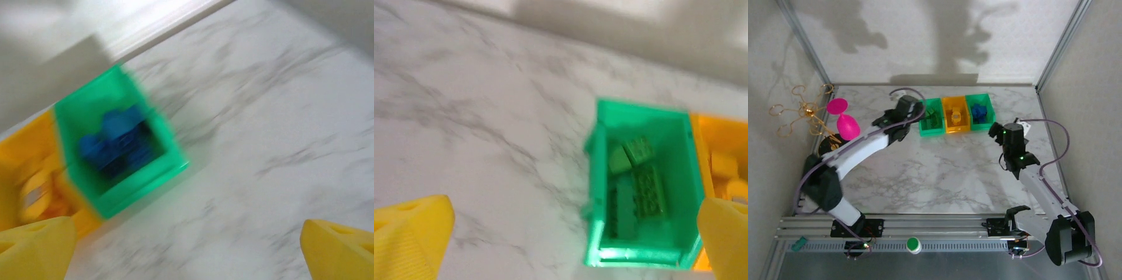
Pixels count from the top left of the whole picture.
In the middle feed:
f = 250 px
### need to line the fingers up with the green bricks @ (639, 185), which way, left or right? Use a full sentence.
In the photo, the green bricks @ (639, 185) are found to the right of the gripper.

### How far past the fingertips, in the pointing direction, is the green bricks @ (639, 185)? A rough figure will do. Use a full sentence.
Along the tool axis, the green bricks @ (639, 185) sit beyond the tool tip by 174 millimetres.

